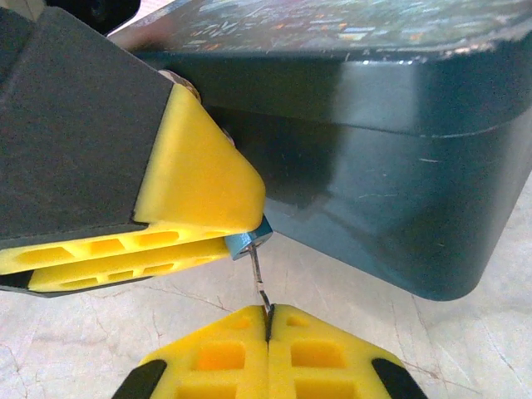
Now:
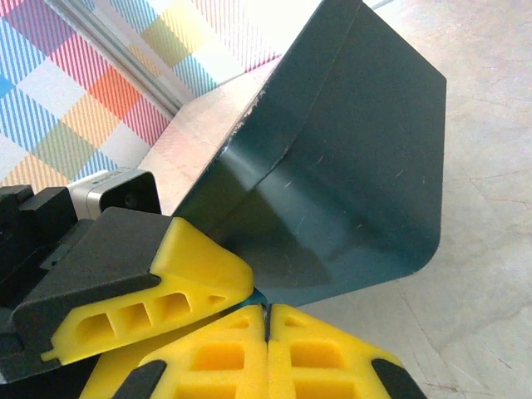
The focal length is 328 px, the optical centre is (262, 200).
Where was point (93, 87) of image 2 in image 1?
out of view
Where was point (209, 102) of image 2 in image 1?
out of view
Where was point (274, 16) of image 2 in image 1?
out of view
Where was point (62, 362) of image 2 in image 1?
out of view
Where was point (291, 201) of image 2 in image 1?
moved
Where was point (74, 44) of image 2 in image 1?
out of view
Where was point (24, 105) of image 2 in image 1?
out of view
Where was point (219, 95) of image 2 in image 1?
out of view
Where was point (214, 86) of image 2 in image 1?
out of view
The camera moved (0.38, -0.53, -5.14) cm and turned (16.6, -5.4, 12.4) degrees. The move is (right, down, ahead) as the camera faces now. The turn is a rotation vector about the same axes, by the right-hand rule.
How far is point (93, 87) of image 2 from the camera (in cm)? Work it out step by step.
Match in image 1: out of view, so can't triangulate
Depth by eye ≈ 69.7 cm
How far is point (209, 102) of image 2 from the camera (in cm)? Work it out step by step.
Match in image 1: out of view, so can't triangulate
Depth by eye ≈ 64.2 cm
